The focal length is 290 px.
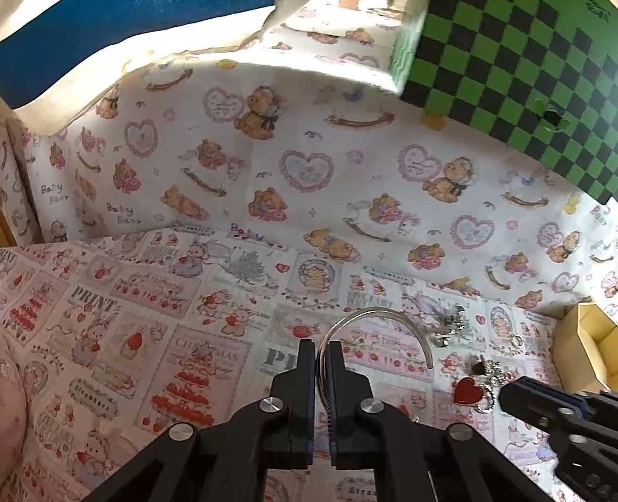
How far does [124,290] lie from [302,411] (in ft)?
0.590

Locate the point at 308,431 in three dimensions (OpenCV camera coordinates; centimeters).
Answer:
(0.0, 4.9, 6.8)

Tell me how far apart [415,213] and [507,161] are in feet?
0.254

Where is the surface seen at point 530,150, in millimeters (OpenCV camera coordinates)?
(128, -62, 124)

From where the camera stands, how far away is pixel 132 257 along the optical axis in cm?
21.5

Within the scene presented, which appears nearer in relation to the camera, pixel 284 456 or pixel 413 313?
pixel 284 456

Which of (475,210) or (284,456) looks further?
(475,210)

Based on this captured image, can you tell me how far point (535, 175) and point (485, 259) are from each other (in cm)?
8.6

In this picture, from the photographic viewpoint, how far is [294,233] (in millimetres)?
228

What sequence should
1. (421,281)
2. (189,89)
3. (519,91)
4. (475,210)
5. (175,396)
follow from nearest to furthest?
(519,91) < (175,396) < (189,89) < (475,210) < (421,281)

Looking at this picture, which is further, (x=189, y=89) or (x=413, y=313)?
(x=413, y=313)

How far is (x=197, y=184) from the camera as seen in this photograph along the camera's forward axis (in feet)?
0.702

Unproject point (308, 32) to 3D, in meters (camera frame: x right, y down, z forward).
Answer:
(-0.002, -0.202, 0.210)

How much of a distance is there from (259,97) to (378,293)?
0.533ft

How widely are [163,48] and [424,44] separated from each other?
0.564 feet

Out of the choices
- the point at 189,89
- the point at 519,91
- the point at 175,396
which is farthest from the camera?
the point at 189,89

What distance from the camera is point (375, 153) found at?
0.566ft

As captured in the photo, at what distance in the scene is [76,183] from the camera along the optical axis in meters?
0.226

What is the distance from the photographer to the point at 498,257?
20.6cm

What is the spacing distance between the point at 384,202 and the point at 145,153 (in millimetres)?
187

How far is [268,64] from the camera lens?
0.151 meters

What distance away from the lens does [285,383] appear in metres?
0.088

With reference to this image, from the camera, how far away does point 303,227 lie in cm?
22.3
